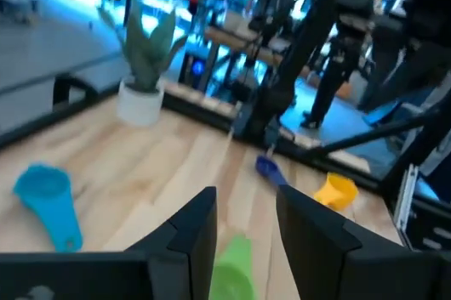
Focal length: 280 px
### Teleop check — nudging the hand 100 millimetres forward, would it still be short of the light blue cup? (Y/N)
Y

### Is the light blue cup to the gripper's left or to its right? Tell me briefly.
Confirmed: left.

